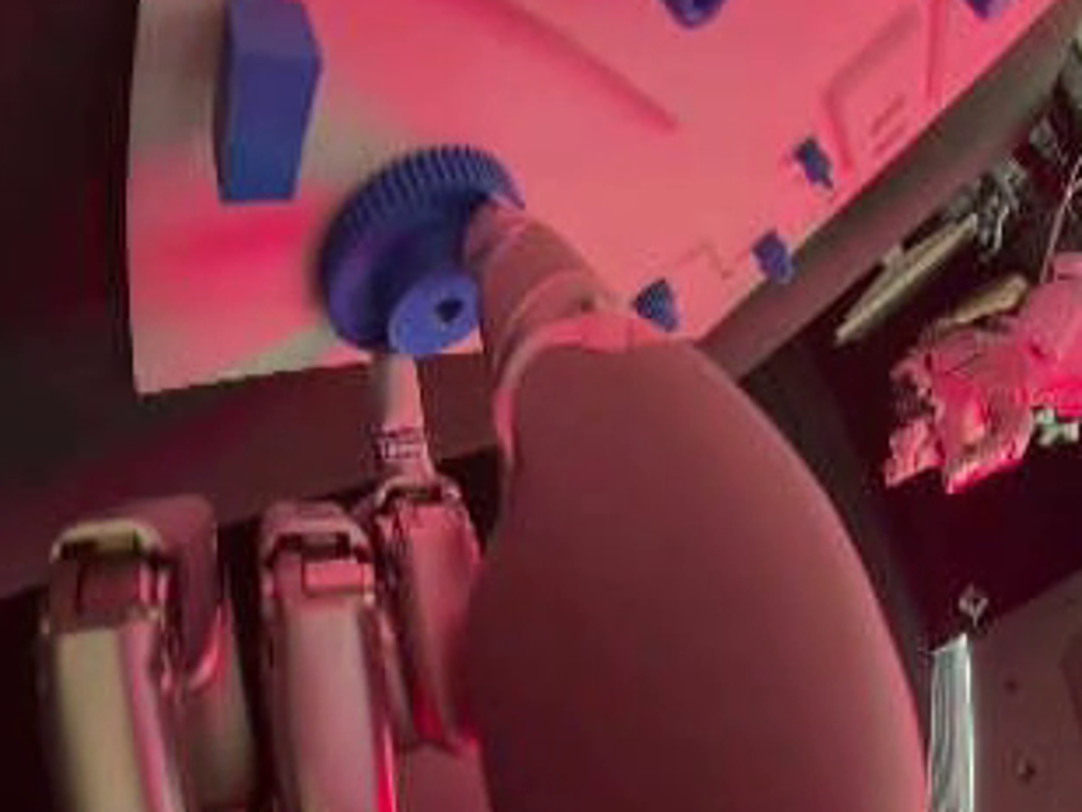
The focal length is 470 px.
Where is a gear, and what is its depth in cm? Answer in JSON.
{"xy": [414, 246], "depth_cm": 11.0}
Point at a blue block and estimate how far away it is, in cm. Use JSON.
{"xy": [267, 85], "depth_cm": 4.9}
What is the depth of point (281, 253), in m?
0.11
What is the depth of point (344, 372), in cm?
17.1
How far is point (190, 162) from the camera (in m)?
0.07
